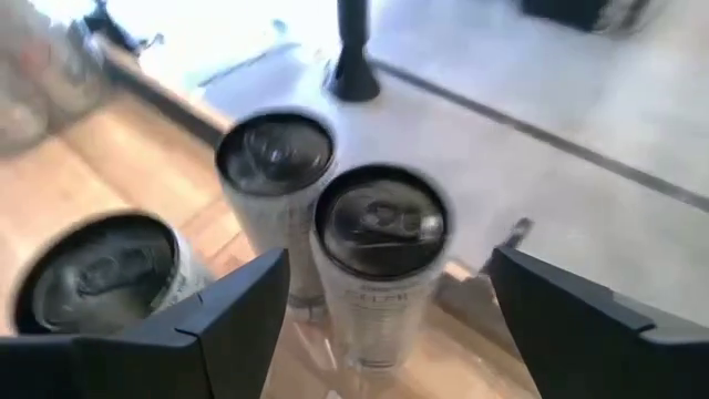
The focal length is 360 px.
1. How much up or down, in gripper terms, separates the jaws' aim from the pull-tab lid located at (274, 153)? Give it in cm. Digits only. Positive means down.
-1.9
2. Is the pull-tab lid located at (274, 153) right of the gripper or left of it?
left
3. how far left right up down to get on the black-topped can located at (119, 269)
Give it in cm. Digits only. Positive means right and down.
(-9.9, 1.3)
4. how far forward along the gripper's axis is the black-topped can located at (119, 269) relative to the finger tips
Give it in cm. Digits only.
1.7
